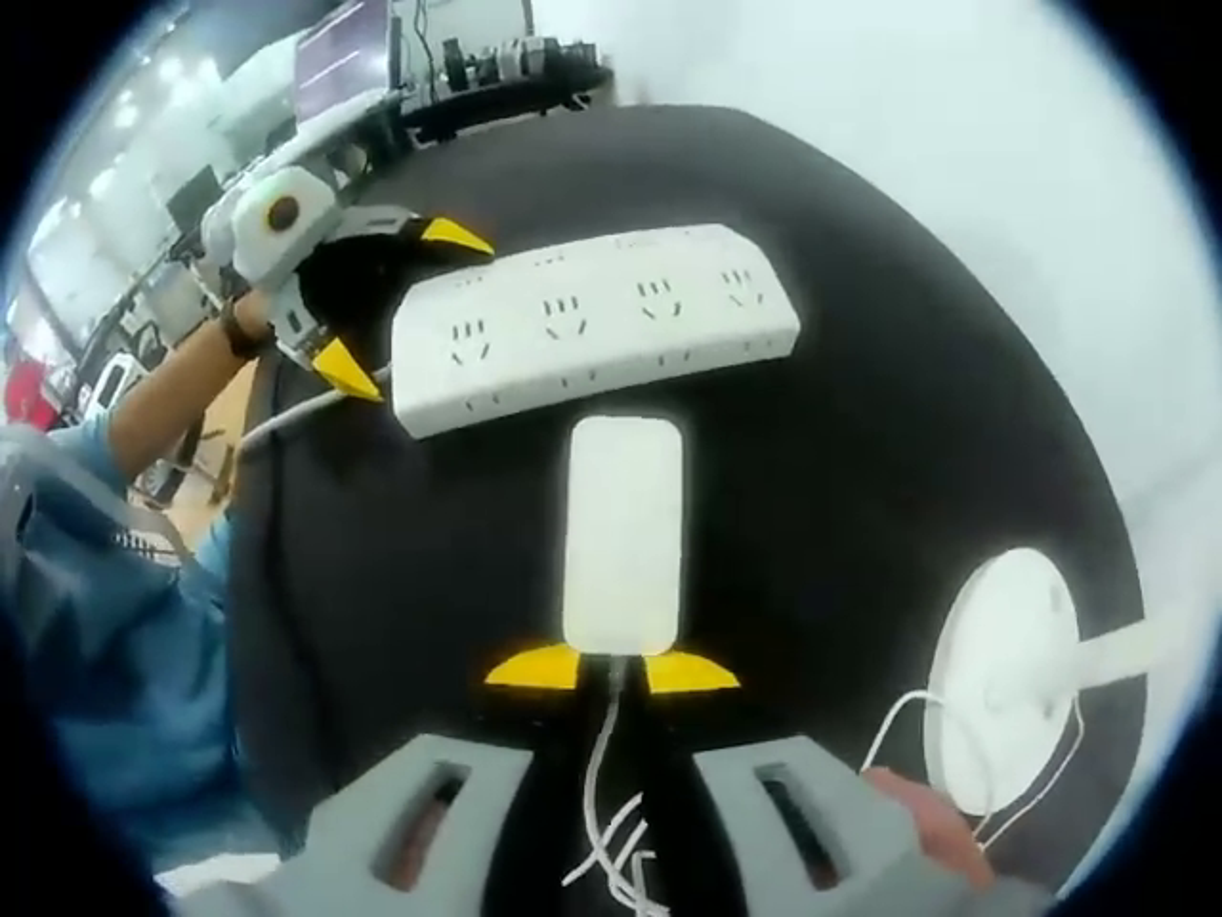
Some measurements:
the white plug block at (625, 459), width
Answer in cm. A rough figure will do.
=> roughly 3 centimeters
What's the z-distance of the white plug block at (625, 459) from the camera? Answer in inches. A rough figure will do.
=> roughly 5 inches
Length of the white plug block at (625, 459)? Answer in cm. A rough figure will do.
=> roughly 7 centimeters
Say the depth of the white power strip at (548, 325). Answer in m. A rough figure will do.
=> roughly 0.17 meters
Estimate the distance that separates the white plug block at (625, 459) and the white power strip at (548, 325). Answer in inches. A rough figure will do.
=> roughly 3 inches
